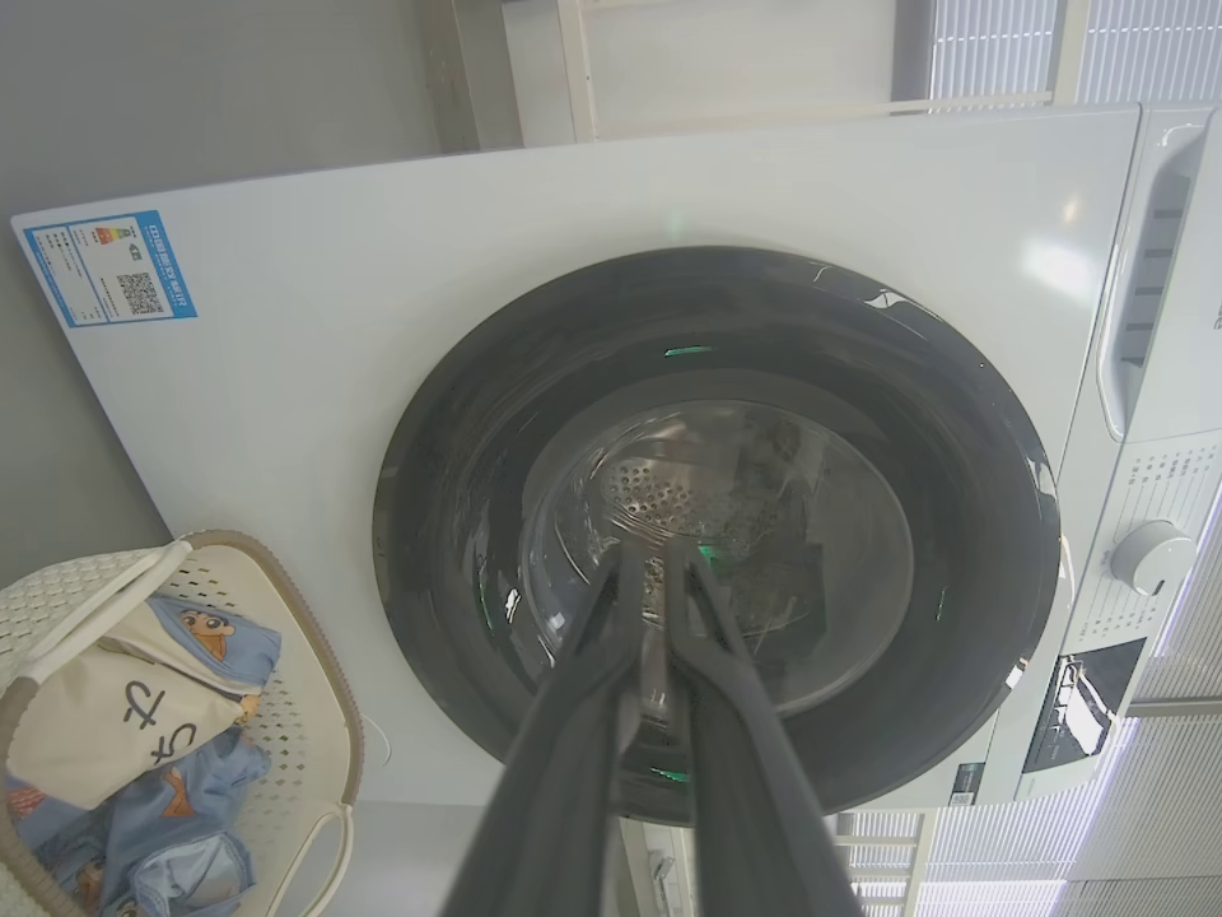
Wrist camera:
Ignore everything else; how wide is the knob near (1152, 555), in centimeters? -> It measures about 5.4cm.
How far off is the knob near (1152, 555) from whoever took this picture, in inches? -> Approximately 18.4in.
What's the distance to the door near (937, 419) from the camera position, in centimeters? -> The door near (937, 419) sits about 39.3cm away.
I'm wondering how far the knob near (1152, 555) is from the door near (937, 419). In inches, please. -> The distance is about 9.1in.
